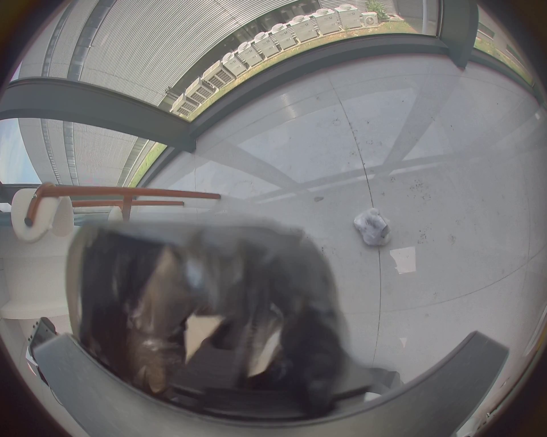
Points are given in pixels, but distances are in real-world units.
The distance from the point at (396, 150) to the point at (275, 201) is 17.2 in.
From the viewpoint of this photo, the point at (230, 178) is 25.2 in away.
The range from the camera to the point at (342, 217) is 16.7 in.
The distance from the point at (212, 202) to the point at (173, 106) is 23.1 in.
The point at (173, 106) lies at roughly 22.8 in from the camera.
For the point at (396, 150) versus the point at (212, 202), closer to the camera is the point at (396, 150).
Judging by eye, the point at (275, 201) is 21.0 in from the camera.
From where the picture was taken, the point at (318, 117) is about 17.6 in away.
